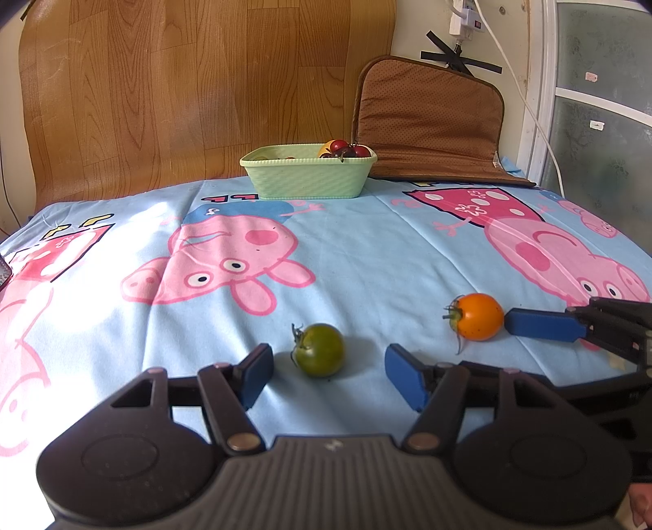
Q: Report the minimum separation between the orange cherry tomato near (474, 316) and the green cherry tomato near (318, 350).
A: 6.6cm.
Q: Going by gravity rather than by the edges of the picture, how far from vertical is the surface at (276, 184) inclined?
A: 15°.
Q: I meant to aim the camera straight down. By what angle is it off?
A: 57°.
